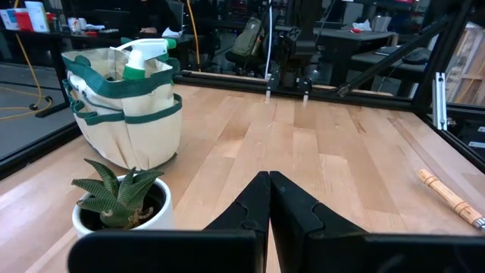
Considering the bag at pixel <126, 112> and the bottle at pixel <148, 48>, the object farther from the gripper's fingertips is the bottle.
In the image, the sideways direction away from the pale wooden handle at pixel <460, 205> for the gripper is left.
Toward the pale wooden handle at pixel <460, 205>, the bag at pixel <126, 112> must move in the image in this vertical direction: down.
